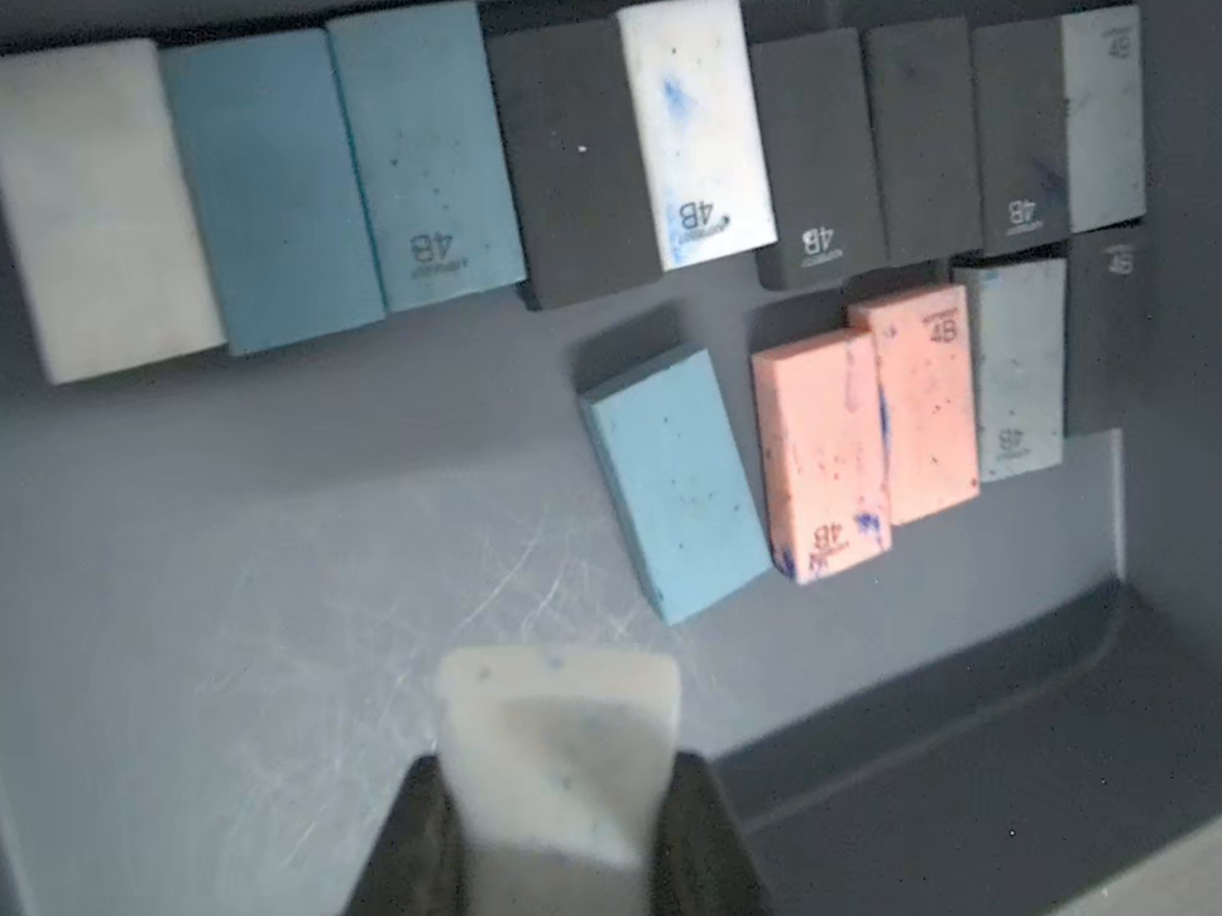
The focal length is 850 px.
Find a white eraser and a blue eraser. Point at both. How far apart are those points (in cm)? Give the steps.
White eraser: pixel (685, 47), depth ≈ 15.1 cm
Blue eraser: pixel (255, 104), depth ≈ 12.8 cm
Gap in the image plane ≈ 7.0 cm
Depth gap = 15.1 − 12.8 = 2.3 cm
Total distance = √(gap in the image plane² + depth gap²) = √(7.0² + 2.3²) = 7.4 cm
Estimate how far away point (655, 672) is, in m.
0.082
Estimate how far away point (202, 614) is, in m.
0.146
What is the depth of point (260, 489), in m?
0.146
